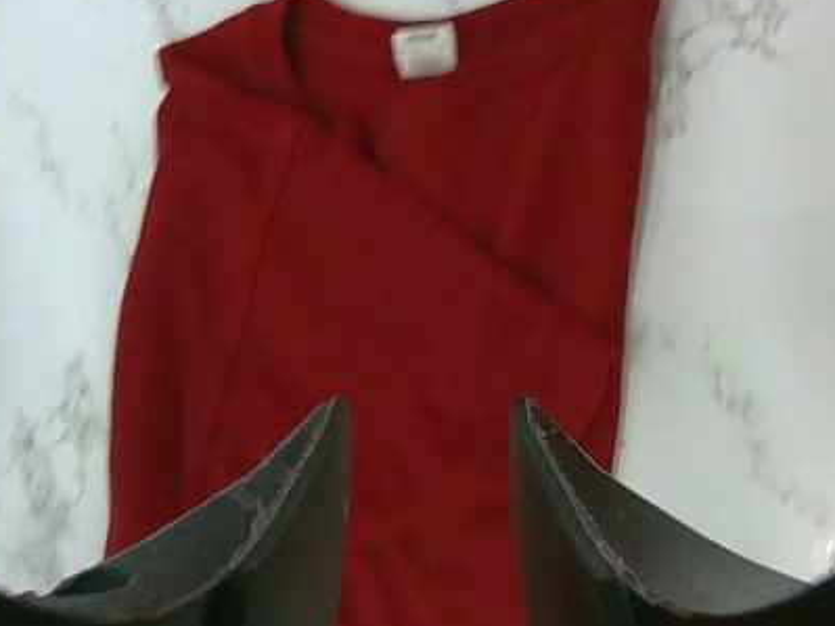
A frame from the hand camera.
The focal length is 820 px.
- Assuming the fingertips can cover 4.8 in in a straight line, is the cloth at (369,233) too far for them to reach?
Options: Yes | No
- Yes
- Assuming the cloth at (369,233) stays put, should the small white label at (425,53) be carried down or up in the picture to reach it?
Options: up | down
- down
